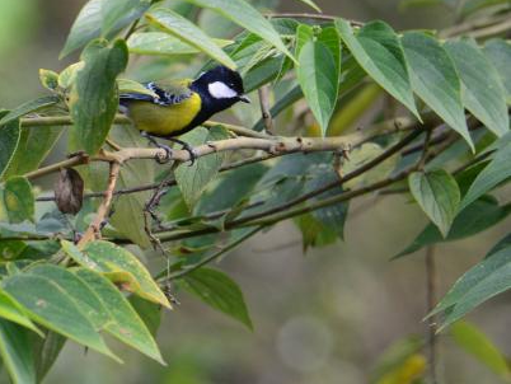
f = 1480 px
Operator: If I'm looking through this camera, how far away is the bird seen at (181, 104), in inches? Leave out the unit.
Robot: 45.5
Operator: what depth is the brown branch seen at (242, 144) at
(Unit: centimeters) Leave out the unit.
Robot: 92.8
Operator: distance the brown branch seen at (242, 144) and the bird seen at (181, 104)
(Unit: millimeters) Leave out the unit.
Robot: 233
